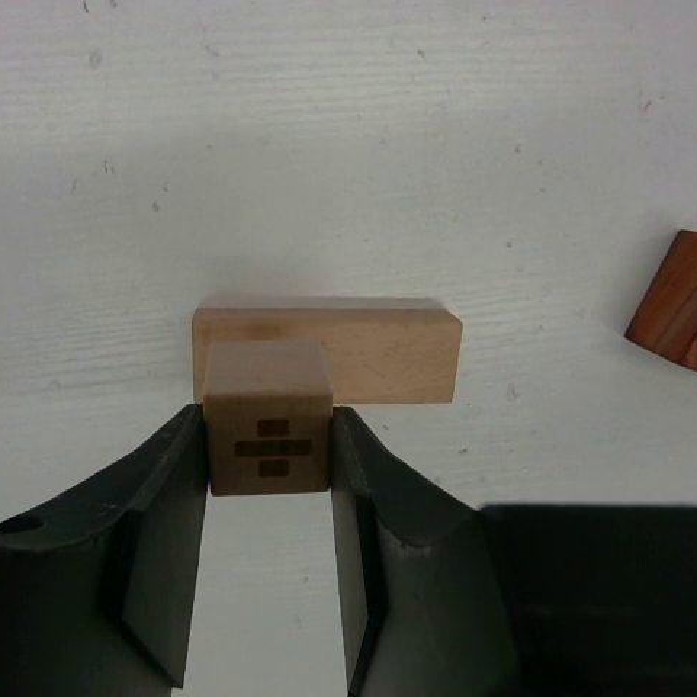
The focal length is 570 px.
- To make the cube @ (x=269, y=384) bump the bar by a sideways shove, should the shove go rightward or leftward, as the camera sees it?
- Rightward
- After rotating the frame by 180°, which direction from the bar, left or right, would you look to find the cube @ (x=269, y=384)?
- Right
